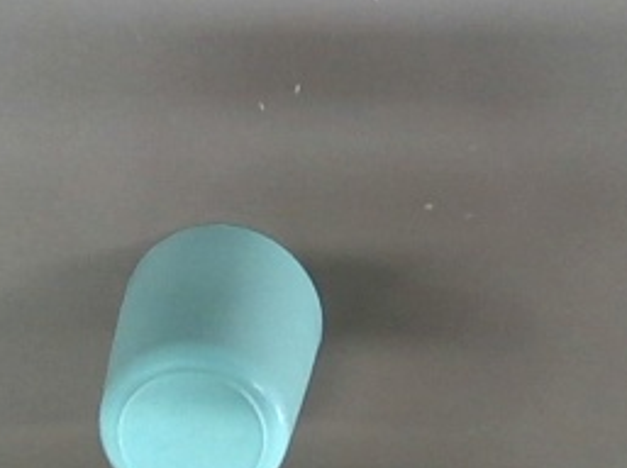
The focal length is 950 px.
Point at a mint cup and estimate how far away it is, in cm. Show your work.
Location: (218, 340)
Edges: (116, 342), (304, 395)
Size in pixels = sqrt((304 - 116)^2 + (395 - 342)^2) = 195 px
Physical size ≈ 6.1 cm
Depth = focal length * physical size / size in pixels = 950 * 6.1 / 195 = 29.7 cm
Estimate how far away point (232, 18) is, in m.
0.325
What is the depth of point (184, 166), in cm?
34.1
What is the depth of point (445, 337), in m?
0.359
